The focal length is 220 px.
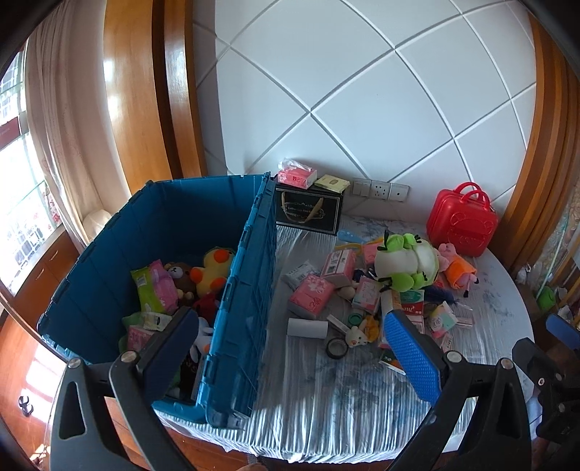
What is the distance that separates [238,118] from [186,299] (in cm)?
68.7

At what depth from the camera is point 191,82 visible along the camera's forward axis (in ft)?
1.96

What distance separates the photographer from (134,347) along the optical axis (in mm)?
363

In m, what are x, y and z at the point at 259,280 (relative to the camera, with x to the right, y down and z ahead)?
(-0.050, 0.060, 0.377)

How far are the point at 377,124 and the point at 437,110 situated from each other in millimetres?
268

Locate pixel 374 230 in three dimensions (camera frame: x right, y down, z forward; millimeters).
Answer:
(357, -61, 887)

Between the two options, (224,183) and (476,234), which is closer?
(224,183)

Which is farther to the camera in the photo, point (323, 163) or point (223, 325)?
point (323, 163)

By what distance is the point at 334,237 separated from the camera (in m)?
0.85

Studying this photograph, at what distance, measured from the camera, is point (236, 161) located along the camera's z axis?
0.89 meters

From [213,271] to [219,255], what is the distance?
0.167ft

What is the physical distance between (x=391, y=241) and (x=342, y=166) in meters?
0.46

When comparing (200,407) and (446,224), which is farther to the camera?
(446,224)

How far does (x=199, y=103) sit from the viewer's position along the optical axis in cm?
72.2

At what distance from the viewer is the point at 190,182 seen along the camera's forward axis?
60.6 cm

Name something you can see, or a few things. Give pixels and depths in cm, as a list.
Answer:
- blue plastic crate (249, 290): 31.9 cm
- green plush frog (406, 264): 49.3 cm

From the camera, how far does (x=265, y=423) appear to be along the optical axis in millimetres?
374

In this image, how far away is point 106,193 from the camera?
3.585 feet
